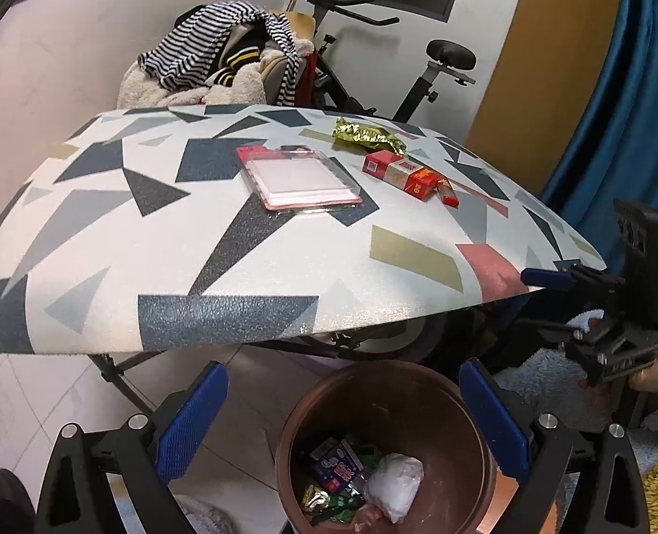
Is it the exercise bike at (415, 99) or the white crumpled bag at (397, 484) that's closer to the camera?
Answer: The white crumpled bag.
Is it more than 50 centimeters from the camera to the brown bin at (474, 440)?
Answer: No.
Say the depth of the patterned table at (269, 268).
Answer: 19.7 centimeters.
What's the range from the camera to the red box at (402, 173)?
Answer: 32.6 centimeters.
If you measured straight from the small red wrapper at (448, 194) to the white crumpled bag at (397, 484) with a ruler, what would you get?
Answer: 42.3 centimeters.
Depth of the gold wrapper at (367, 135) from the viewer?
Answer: 41.9 centimeters.
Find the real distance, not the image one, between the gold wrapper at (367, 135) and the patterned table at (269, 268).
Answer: 32.2 centimeters.
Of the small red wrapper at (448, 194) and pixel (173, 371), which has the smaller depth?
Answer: The small red wrapper at (448, 194).
